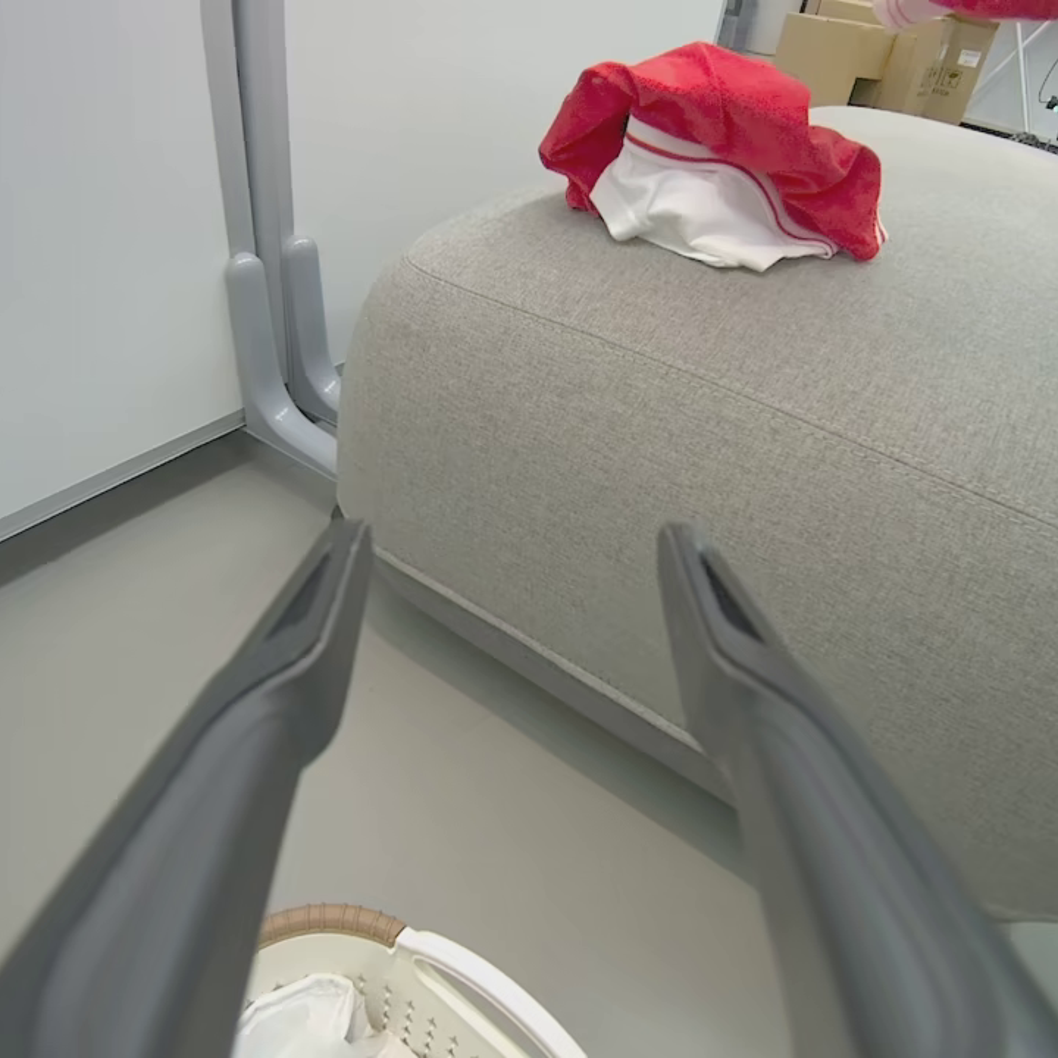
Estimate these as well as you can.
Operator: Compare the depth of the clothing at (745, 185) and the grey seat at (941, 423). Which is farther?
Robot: The clothing is more distant.
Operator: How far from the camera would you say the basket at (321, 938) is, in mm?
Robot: Maybe 327mm.
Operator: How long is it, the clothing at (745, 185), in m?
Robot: Around 0.194m, longest side.
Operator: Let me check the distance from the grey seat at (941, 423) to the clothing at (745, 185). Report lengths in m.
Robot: Just about 0.187m.
